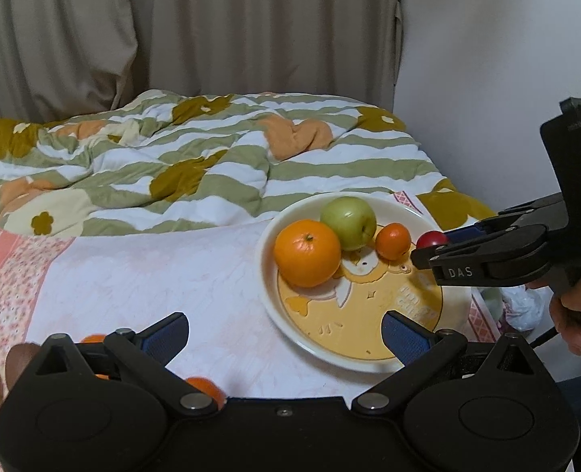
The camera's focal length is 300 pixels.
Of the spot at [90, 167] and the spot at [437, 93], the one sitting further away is the spot at [437, 93].
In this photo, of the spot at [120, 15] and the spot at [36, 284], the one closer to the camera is the spot at [36, 284].
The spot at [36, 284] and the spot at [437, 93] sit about 120 cm from each other.
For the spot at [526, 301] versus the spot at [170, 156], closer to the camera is the spot at [526, 301].
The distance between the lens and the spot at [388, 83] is 118 cm.
